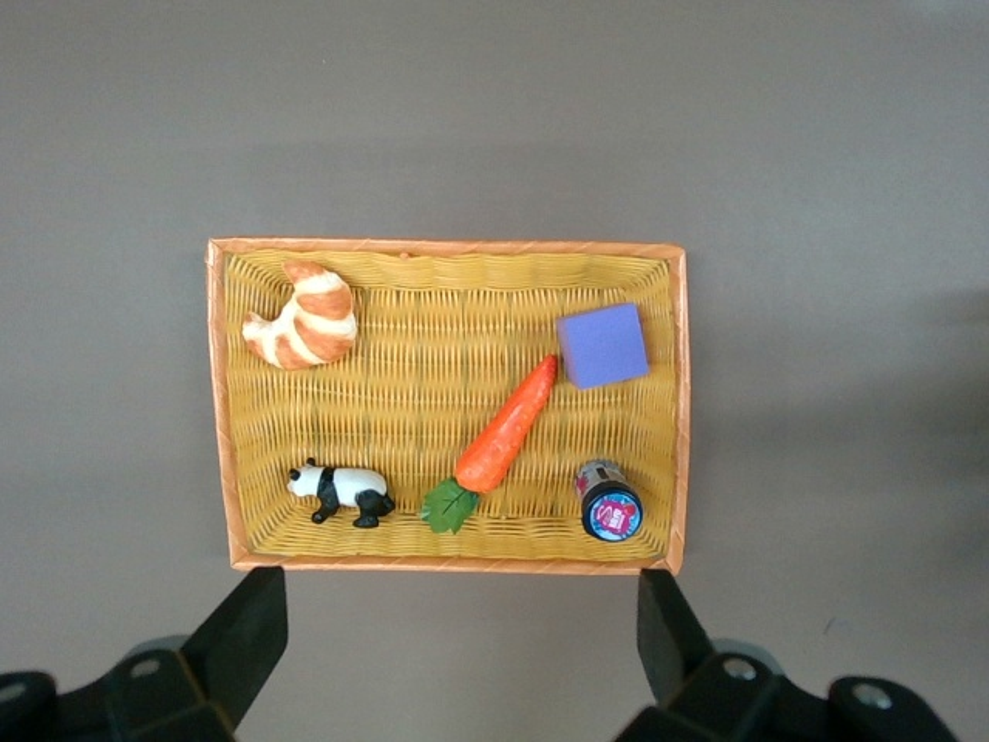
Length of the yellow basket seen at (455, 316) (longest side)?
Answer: 395 millimetres
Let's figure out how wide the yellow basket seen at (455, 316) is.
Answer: 276 millimetres
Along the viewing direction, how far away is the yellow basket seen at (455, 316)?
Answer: 552 millimetres
